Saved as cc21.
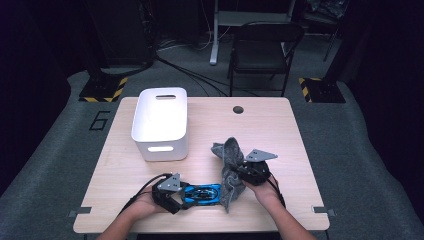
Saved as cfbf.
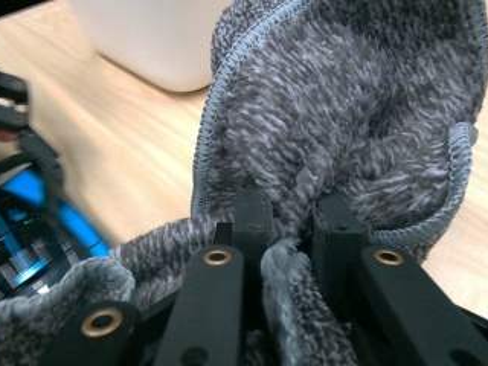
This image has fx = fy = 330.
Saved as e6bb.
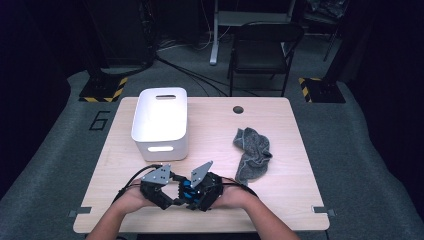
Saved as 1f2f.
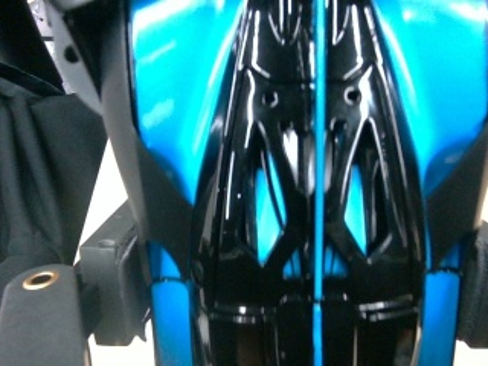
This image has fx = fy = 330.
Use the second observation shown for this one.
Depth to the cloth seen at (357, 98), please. The cloth seen at (357, 98) sits about 10.0 cm away.
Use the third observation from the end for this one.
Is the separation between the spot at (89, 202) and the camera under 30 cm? Yes
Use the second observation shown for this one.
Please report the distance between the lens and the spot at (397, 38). 10.4 cm from the camera.
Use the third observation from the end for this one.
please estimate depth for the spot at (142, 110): Roughly 27.5 cm.
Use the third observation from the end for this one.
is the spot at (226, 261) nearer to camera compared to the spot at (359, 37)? Yes
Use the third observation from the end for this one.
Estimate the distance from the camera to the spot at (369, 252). The camera is 7.2 cm from the spot at (369, 252).
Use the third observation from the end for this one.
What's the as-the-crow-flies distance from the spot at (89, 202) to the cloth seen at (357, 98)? Approximately 18.3 cm.
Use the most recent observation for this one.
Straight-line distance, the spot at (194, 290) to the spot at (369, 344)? Roughly 3.5 cm.
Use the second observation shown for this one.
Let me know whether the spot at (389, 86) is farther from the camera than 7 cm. Yes
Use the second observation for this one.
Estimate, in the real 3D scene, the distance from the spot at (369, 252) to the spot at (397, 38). ~7.2 cm
